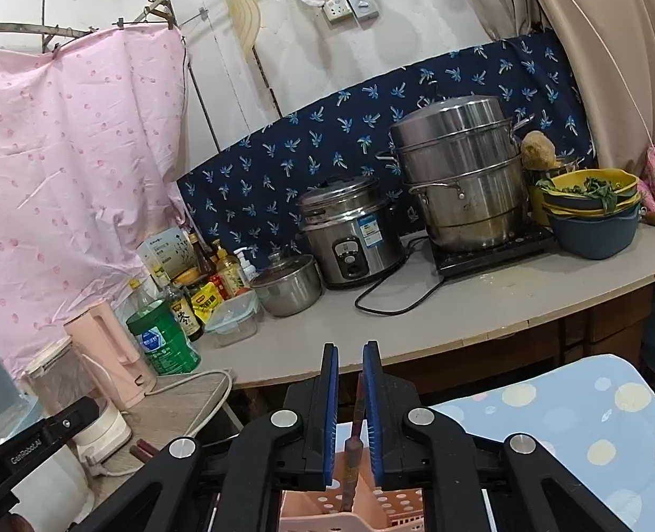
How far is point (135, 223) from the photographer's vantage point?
0.988 meters

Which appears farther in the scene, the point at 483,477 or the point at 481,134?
the point at 481,134

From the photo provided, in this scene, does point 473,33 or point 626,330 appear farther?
point 473,33

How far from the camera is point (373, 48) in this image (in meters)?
0.957

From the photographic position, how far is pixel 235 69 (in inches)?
42.30

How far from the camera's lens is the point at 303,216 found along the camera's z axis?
34.22 inches

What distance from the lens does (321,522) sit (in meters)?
0.185

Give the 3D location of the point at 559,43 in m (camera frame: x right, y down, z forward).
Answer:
(0.716, -0.720, 0.661)

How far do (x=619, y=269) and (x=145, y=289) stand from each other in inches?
50.74

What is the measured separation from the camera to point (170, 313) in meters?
0.745

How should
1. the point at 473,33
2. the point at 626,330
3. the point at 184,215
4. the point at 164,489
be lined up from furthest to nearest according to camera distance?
1. the point at 184,215
2. the point at 473,33
3. the point at 626,330
4. the point at 164,489

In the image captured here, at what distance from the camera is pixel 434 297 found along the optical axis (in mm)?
661

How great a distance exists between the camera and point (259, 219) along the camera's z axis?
1.192 metres

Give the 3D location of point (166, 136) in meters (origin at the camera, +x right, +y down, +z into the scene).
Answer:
(-0.613, -0.491, 1.072)

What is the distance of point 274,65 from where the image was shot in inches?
41.17

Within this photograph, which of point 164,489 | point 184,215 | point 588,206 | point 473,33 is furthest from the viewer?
point 184,215

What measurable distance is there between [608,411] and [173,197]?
1365 millimetres

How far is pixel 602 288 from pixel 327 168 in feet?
2.800

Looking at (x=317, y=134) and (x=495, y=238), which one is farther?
(x=317, y=134)

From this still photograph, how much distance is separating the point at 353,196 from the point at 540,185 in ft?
1.470

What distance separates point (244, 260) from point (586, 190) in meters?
1.048

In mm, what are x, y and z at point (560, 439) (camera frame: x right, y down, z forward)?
(264, 200, 268)

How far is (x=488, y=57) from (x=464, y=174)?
557 mm
